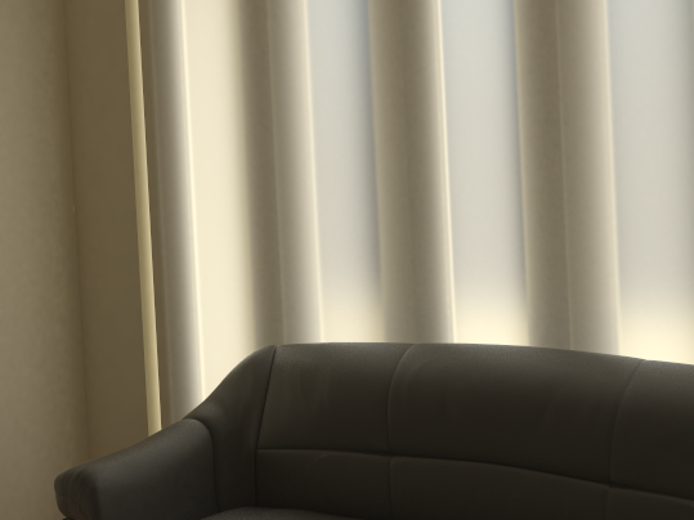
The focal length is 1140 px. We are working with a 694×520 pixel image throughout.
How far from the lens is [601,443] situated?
309 cm

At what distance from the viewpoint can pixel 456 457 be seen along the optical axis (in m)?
3.34

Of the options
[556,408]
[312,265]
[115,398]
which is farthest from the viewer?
[115,398]

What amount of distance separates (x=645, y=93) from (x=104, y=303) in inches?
94.2

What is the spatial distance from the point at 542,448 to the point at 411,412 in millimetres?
418

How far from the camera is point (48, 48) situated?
4.56m

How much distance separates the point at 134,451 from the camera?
11.6 ft

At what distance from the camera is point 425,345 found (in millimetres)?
3572

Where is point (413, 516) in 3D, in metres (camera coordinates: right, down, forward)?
(0.19, 0.75, 3.41)

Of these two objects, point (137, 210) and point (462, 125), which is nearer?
point (462, 125)

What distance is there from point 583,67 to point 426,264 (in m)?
0.84

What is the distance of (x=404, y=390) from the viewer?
3.44 m

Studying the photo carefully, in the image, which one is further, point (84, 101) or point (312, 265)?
point (84, 101)

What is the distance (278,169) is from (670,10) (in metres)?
1.49

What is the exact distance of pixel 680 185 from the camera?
331 centimetres

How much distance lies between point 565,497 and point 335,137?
147cm

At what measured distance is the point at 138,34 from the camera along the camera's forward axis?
450 centimetres

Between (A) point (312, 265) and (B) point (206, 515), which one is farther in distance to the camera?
(A) point (312, 265)

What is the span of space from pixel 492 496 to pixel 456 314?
2.29 feet

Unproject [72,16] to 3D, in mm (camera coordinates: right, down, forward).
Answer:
(-1124, -998, 4597)

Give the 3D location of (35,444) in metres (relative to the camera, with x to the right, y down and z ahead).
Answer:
(-1.24, 0.73, 4.58)

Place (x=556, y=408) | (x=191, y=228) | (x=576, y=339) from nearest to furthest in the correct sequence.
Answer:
1. (x=556, y=408)
2. (x=576, y=339)
3. (x=191, y=228)

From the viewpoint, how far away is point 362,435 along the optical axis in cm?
350
